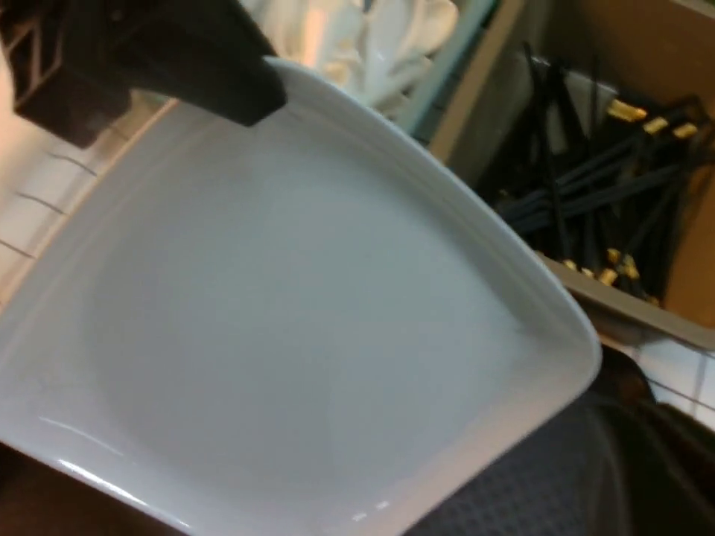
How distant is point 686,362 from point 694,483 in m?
0.450

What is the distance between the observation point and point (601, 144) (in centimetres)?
55.7

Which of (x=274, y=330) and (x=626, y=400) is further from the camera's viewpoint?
(x=626, y=400)

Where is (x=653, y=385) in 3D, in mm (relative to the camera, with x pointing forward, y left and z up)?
(479, -213, -85)

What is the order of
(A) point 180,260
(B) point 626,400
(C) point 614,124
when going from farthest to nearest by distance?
(C) point 614,124 → (B) point 626,400 → (A) point 180,260

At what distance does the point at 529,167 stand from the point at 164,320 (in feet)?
1.230

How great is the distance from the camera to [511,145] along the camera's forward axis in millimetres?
557

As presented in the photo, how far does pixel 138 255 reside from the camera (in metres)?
0.244

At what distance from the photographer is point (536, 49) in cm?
60.5

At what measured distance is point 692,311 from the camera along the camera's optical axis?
45.6 cm

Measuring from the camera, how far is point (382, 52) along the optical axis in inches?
20.86

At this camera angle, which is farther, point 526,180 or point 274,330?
point 526,180

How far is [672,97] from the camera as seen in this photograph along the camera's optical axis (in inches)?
23.15

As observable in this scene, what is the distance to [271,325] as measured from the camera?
0.257 meters

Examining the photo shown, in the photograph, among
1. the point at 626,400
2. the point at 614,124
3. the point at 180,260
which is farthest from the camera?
the point at 614,124

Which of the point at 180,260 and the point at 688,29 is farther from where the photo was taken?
the point at 688,29

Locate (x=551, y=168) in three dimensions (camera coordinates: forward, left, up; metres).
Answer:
(0.531, -0.154, 0.079)

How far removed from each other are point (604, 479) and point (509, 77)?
19.67 inches

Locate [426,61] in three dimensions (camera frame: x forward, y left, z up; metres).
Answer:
(0.545, -0.055, 0.166)

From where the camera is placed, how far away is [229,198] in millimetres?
236

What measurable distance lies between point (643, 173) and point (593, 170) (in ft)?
0.141

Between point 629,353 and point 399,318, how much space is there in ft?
0.983

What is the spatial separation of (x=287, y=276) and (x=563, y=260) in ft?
1.017
